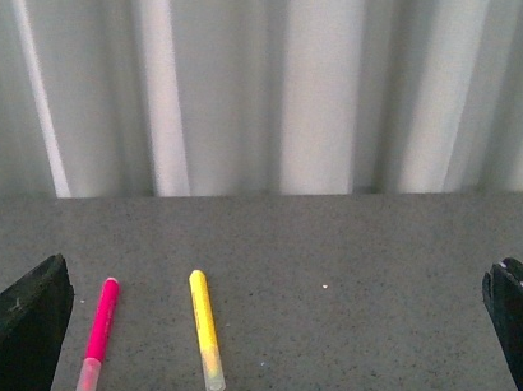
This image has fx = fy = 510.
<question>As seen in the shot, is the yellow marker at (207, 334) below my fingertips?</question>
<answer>Yes.</answer>
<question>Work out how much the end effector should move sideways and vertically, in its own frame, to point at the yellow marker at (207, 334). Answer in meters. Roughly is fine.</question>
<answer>0.03 meters to the left / 0.29 meters down.</answer>
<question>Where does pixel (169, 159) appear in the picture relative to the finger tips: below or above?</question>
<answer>Above.</answer>
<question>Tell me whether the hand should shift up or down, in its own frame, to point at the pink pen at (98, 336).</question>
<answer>Down.</answer>
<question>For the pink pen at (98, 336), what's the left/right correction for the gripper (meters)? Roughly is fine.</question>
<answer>0.12 meters to the left.</answer>
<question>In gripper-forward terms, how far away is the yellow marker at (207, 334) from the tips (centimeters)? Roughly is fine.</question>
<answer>23 centimeters.</answer>
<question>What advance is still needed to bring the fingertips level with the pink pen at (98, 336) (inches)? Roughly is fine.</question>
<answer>9 inches.</answer>
